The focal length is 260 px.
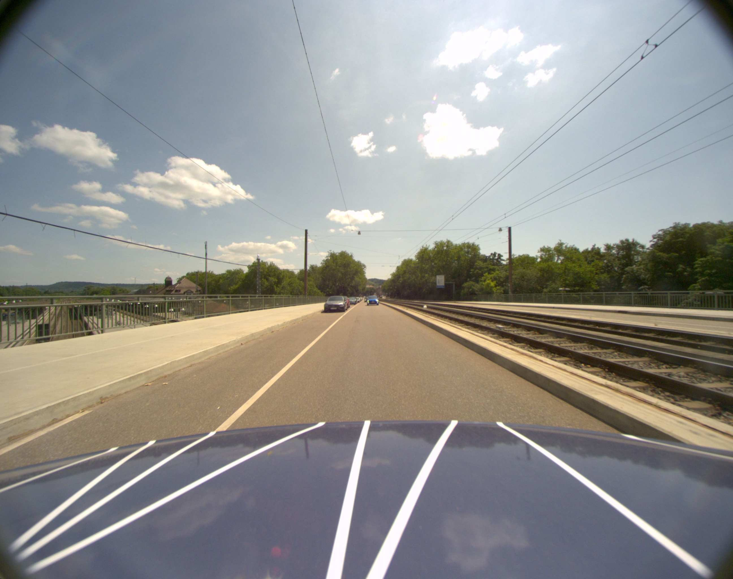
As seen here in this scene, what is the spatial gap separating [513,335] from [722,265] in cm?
4223

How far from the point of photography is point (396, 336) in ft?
32.6

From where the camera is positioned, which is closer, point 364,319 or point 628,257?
point 364,319

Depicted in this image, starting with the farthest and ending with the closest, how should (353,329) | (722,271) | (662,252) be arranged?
1. (662,252)
2. (722,271)
3. (353,329)

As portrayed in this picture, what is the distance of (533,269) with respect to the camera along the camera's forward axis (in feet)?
155

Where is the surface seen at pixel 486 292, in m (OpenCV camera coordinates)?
(22.78, 0.01, 49.32)

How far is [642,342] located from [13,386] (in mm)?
14075

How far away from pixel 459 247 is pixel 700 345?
2363 inches

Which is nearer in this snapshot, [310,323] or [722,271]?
[310,323]

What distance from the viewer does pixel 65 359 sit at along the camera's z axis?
19.3 feet

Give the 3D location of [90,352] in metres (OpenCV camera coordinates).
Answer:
(-7.01, 1.51, 6.49)

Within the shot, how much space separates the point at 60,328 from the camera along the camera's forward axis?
716cm

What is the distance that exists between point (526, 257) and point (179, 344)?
61.0 metres

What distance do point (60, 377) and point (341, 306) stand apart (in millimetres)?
17739

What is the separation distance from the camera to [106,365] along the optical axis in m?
5.36

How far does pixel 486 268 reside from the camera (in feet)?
183

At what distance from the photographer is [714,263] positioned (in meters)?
31.3

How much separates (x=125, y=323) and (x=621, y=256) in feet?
237

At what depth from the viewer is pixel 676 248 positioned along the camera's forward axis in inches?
1602

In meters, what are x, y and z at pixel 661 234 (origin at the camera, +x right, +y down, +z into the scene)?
(51.48, -10.10, 45.12)

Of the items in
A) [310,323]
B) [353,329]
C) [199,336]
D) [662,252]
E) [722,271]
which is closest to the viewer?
[199,336]

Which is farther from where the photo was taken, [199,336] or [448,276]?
[448,276]

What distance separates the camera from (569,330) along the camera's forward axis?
8929 millimetres
